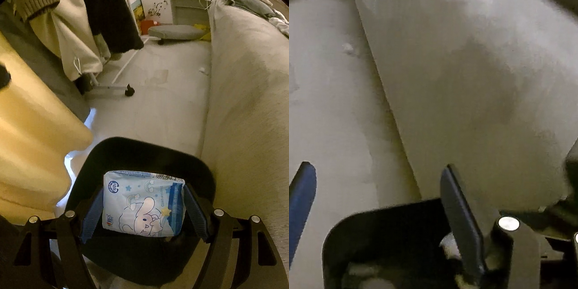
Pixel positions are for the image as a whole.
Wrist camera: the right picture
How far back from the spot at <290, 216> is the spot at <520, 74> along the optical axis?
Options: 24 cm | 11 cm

24 cm

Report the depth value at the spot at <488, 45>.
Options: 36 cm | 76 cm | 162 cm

36 cm

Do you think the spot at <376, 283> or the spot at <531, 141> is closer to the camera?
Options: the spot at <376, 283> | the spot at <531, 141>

the spot at <531, 141>

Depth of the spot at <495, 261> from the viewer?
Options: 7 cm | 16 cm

7 cm

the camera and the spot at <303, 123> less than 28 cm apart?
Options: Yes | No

No

